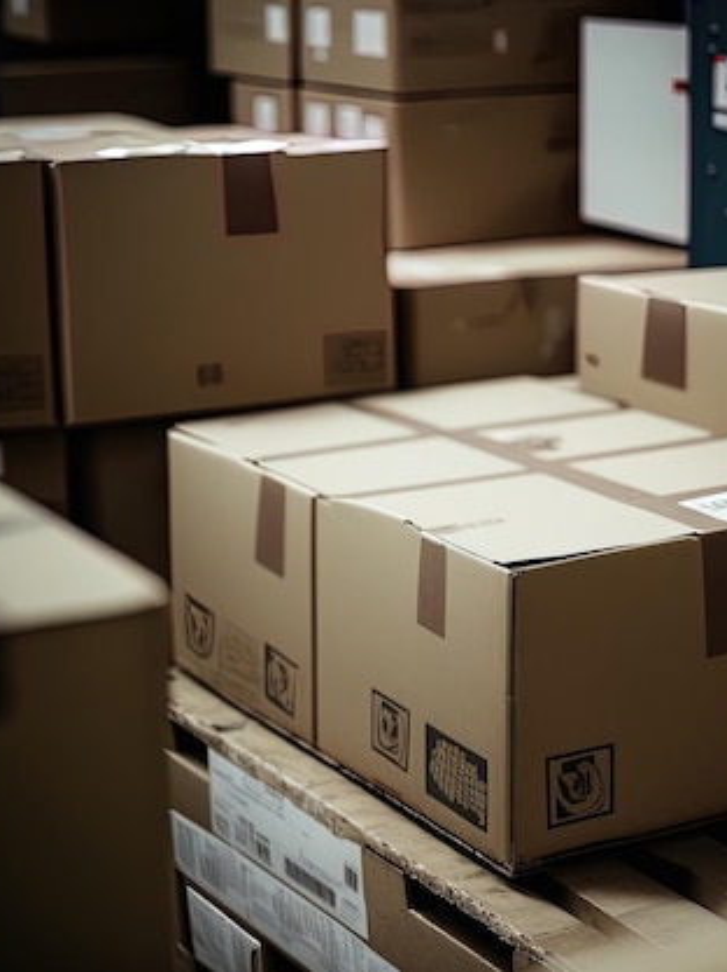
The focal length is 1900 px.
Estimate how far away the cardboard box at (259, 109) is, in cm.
344.7
